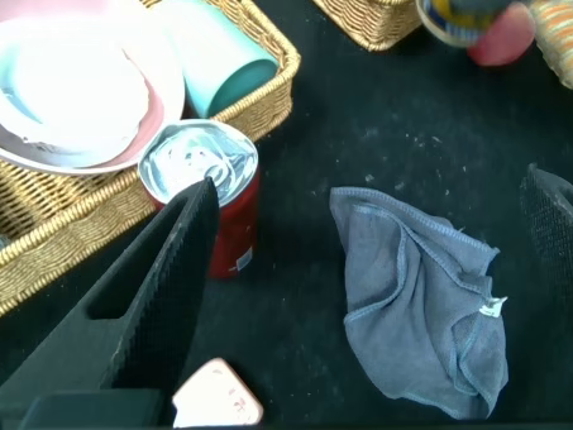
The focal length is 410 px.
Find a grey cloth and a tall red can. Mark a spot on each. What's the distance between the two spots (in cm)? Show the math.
Grey cloth: at (424, 326), depth: about 30.6 cm
Tall red can: at (196, 149), depth: about 20.7 cm
Gap in the image plane: about 18.2 cm
Depth gap = 30.6 - 20.7 = 9.9 cm
Distance = sqrt(gap in the image plane^2 + depth gap^2) = sqrt(18.2^2 + 9.9^2) = 20.7 cm
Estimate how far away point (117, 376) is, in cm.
6.2
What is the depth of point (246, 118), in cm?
33.2
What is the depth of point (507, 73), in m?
0.46
